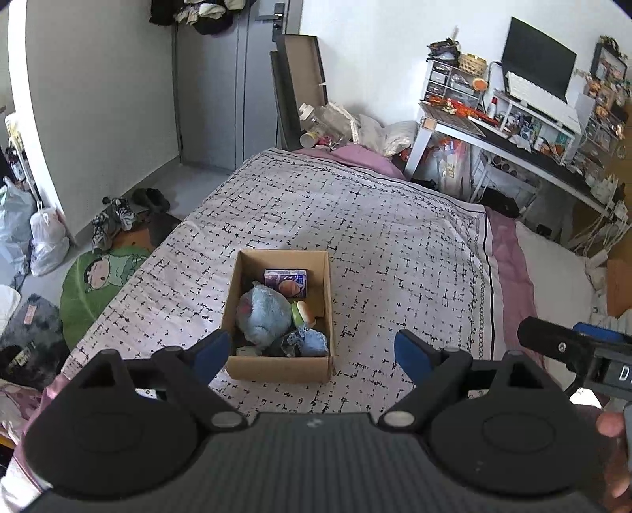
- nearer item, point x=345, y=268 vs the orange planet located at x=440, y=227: orange planet not visible
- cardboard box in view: yep
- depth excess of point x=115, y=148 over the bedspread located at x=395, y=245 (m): 0.54
